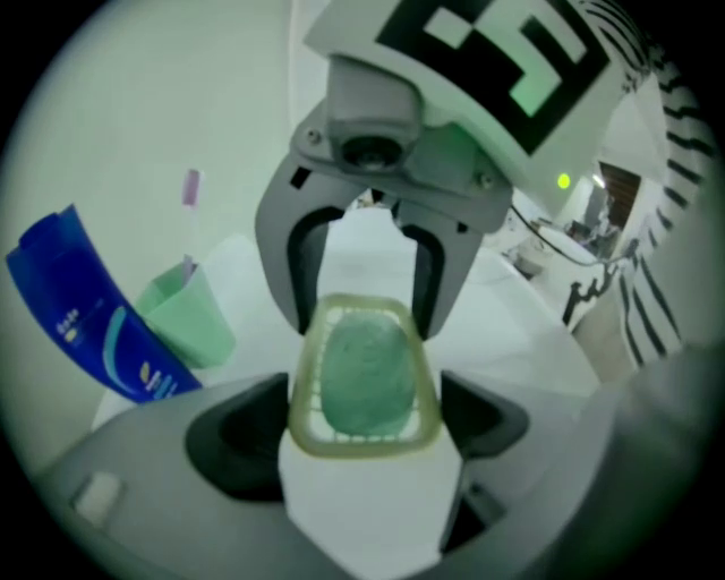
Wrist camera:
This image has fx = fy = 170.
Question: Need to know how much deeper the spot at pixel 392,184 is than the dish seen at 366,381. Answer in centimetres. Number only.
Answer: 2.3

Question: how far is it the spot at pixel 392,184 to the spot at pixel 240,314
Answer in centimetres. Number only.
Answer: 22.3

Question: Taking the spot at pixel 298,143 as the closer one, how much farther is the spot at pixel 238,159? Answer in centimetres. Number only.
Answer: 29.4

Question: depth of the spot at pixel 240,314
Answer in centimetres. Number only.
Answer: 19.3

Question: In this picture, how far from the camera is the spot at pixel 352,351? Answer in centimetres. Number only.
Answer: 6.7

